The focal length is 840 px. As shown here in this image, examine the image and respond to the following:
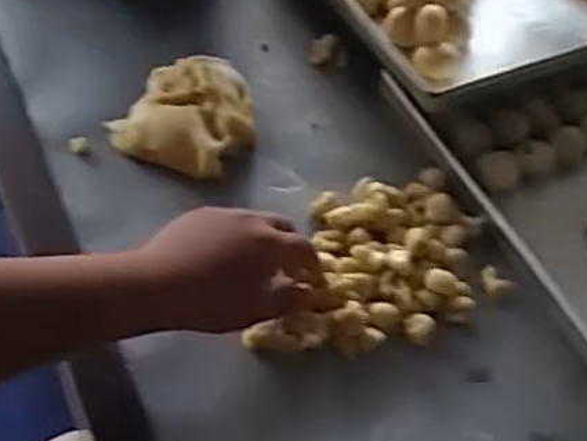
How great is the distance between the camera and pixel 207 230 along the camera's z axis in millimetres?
587

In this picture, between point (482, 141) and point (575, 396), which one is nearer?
point (575, 396)

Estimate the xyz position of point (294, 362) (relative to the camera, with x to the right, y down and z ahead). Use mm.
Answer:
(1, 105, 617)

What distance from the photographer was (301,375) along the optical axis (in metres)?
0.612

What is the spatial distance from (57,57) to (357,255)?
1.117 feet

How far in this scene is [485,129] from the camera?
763 mm

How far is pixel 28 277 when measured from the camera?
0.535m

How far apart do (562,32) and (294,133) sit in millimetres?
287

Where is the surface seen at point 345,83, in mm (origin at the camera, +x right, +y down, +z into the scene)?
(50, -130, 810)

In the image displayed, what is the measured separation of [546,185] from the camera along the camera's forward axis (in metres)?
0.749

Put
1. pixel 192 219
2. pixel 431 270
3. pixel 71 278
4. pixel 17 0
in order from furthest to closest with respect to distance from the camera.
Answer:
pixel 17 0
pixel 431 270
pixel 192 219
pixel 71 278

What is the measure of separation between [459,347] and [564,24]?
384 millimetres

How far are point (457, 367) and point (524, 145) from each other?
23.2cm

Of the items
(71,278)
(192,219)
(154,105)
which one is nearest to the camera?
(71,278)

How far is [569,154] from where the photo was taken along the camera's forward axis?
2.488 ft

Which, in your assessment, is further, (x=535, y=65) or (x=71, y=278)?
(x=535, y=65)

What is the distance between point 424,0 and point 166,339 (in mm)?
407

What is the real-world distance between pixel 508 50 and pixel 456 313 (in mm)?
317

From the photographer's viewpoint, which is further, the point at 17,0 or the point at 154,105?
the point at 17,0

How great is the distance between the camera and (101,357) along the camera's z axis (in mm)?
574

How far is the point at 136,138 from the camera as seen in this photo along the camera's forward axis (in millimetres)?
734

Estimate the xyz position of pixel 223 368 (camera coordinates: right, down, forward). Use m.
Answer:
(-0.051, 0.107, 0.606)

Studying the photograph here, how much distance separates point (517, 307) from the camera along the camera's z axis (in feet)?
2.150
